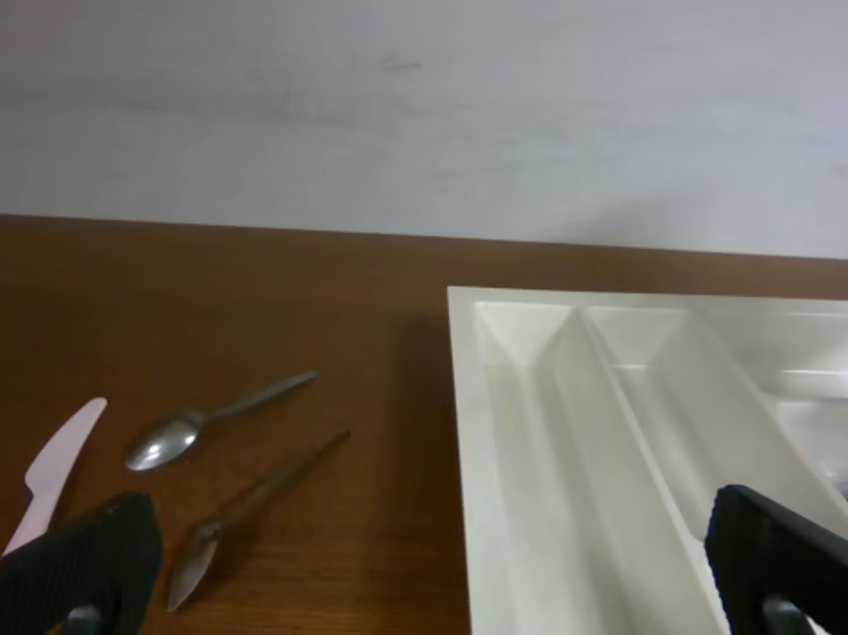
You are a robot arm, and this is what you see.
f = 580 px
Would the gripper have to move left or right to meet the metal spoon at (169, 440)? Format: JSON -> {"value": "left"}
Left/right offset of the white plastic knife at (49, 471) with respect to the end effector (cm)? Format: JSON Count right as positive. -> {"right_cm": -21.3}
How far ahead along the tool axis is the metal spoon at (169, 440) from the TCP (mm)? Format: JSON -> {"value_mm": 189}
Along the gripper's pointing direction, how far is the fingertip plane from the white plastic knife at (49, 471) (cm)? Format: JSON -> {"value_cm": 17.4}
